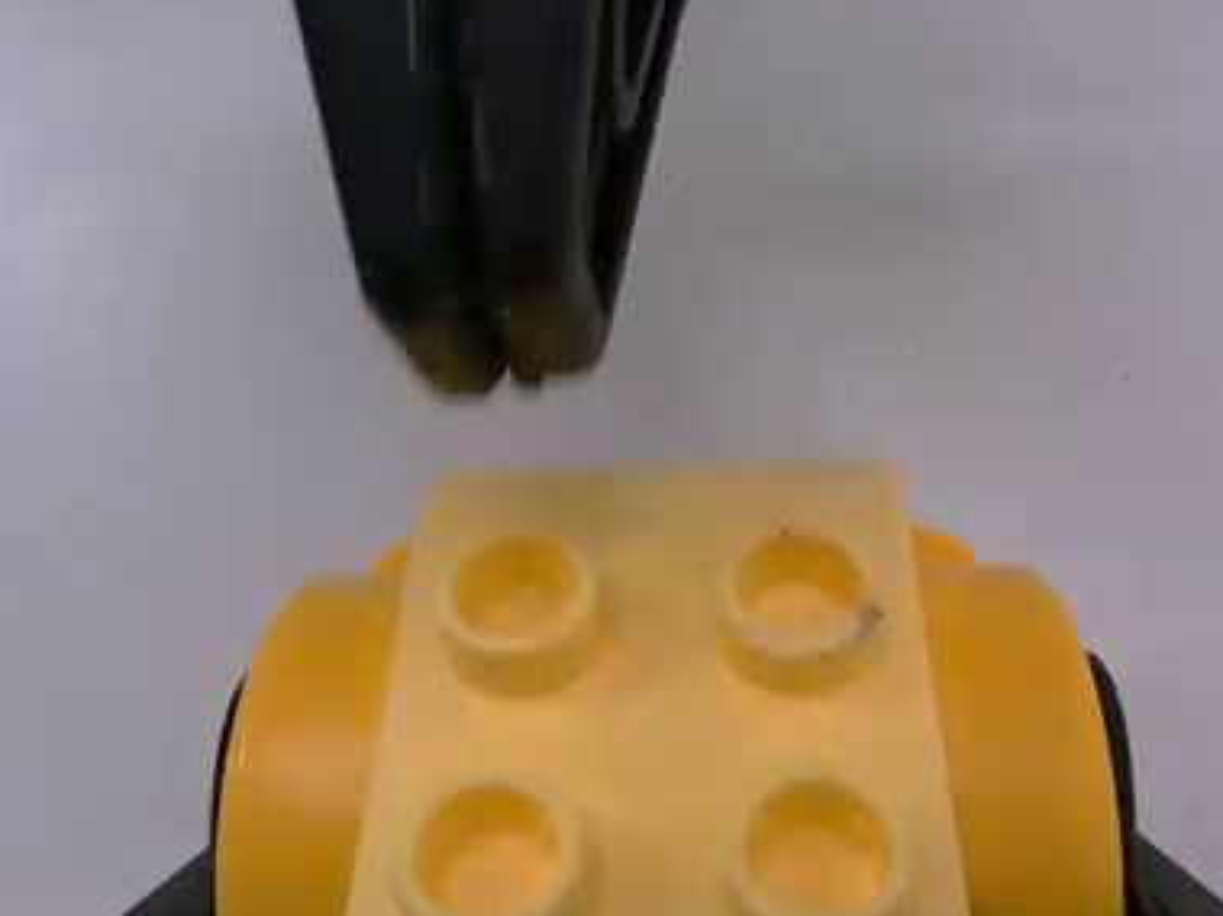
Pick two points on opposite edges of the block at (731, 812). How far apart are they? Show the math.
Real size: about 3.2 cm
Edges: (366, 812), (950, 812)
Apparent size = 950 - 366 = 584 px
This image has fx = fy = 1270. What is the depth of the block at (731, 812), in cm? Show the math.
Depth = focal length * real size / apparent size = 1270 * 3.2 / 584 = 7.0 cm
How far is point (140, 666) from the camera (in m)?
0.125
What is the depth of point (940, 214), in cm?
16.5
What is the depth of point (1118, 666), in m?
0.119
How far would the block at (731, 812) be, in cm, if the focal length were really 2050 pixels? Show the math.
Depth = focal length * real size / apparent size = 2050 * 3.2 / 584 = 11.2 cm
